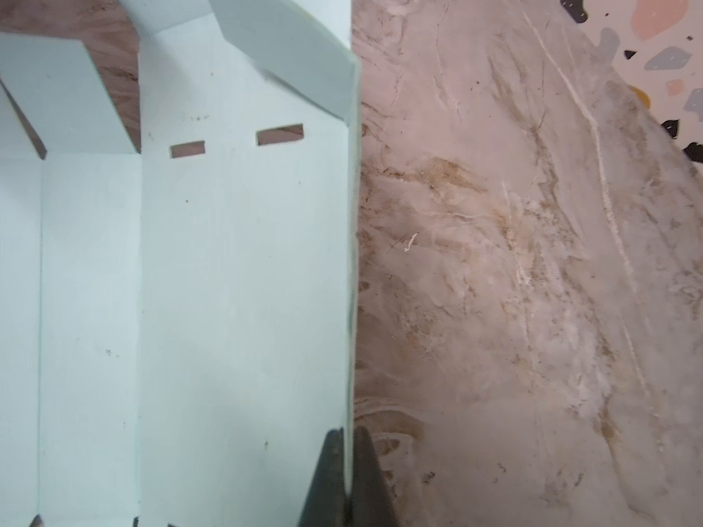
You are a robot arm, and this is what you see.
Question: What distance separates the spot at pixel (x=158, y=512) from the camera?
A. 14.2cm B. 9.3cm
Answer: A

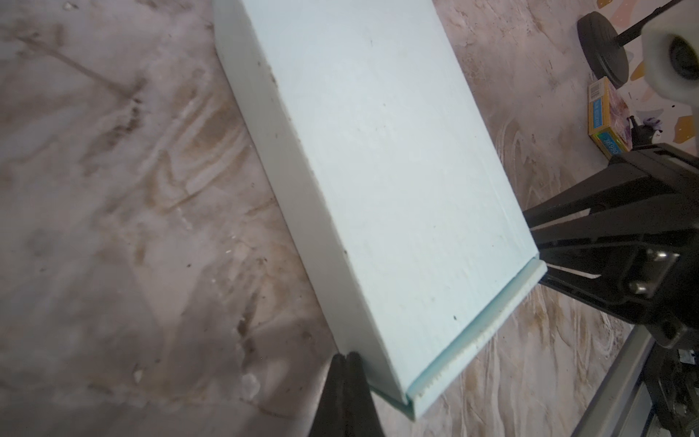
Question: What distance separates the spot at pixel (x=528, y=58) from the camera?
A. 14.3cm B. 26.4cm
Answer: B

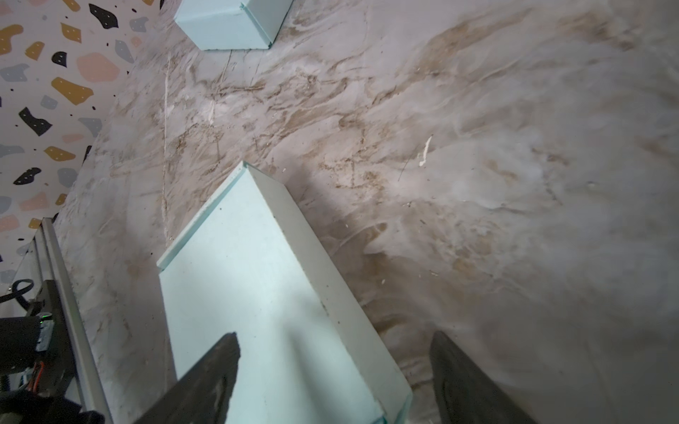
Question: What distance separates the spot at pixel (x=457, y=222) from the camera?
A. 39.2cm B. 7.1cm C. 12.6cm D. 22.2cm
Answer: C

